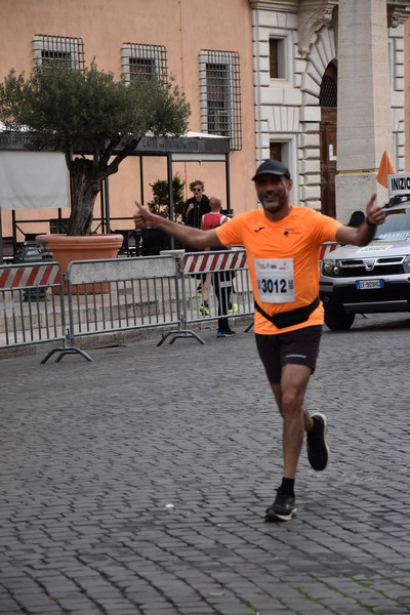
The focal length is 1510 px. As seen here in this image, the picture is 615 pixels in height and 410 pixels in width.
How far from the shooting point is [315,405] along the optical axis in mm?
11750

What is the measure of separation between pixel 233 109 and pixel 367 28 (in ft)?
32.9

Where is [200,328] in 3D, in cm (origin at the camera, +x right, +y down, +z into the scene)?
(-6, 29, 2089)

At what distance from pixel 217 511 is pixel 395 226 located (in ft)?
39.7

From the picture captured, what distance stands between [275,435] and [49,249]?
1446 cm

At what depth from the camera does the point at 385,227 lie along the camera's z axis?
19.4m

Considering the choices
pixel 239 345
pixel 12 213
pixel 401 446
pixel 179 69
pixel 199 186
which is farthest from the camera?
pixel 179 69

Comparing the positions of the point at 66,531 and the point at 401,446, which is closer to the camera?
the point at 66,531

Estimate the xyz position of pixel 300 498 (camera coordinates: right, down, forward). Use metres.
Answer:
(0.50, 1.00, 7.90)

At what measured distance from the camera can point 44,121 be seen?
1019 inches

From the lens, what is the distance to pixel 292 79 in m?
39.9

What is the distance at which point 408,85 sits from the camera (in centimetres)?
4419

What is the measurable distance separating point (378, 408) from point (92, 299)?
6761 millimetres

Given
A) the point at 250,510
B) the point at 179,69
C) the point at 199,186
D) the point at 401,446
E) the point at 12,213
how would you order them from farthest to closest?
1. the point at 179,69
2. the point at 12,213
3. the point at 199,186
4. the point at 401,446
5. the point at 250,510

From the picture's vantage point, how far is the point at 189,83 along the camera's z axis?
36.9 metres

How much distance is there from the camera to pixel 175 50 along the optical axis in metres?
36.6

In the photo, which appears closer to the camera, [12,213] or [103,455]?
[103,455]

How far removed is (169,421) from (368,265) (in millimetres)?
7613

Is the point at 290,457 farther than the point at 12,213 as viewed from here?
No

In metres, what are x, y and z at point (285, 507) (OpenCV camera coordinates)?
(0.39, 0.97, 7.30)

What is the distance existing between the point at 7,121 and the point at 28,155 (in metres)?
0.88

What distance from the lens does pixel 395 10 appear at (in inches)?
1683

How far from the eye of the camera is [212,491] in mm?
8172
